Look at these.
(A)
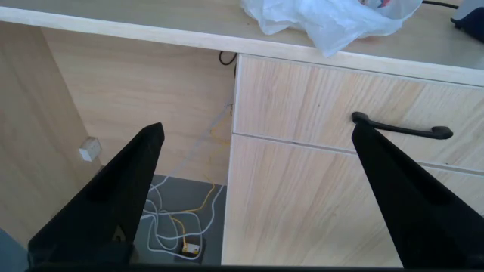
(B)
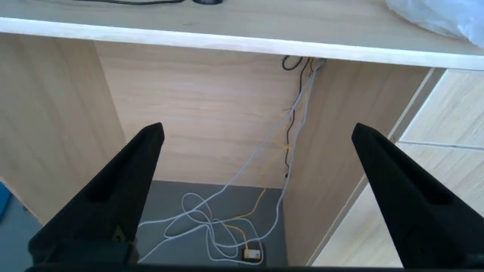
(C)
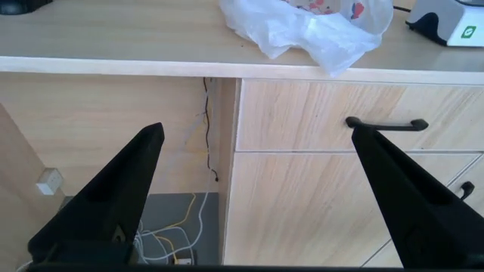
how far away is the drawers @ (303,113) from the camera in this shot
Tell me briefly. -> About 33.8 cm.
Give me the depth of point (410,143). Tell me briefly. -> Around 40.2 cm.
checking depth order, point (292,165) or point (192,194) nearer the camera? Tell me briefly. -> Point (292,165), by the look of it.
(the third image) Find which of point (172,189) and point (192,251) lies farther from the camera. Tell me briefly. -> Point (172,189) is deeper.
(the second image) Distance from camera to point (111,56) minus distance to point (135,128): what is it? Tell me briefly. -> About -21.7 cm.
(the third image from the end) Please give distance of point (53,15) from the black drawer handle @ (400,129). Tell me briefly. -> Looks like 44.7 cm.
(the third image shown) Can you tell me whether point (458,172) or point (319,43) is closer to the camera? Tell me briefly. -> Point (319,43) is nearer the lens.
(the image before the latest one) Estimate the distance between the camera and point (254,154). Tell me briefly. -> Its depth is about 113.7 cm.
